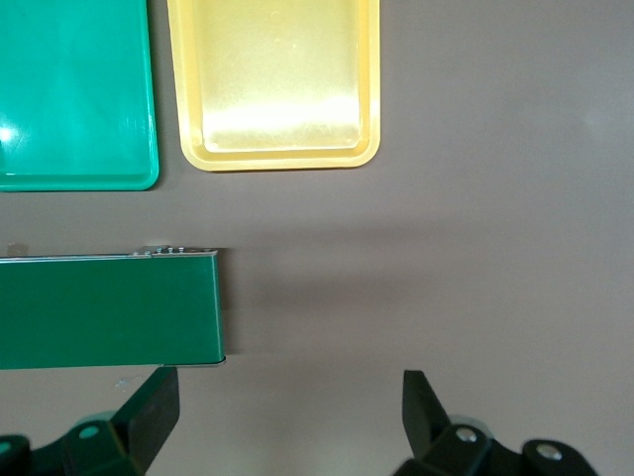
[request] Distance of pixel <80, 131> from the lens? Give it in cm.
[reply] Pixel <80, 131> appears at a camera distance of 52.4 cm.
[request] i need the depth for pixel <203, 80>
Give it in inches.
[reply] Relative to the camera, pixel <203, 80> sits at a depth of 20.3 in.
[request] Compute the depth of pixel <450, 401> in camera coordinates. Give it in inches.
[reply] In camera coordinates, pixel <450, 401> has a depth of 24.2 in.
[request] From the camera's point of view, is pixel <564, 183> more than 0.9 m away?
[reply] nope
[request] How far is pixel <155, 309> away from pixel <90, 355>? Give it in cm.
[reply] Measured point to point, pixel <155, 309> and pixel <90, 355> are 11.0 cm apart.
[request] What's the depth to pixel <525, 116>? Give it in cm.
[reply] The camera sees pixel <525, 116> at a depth of 53.5 cm.
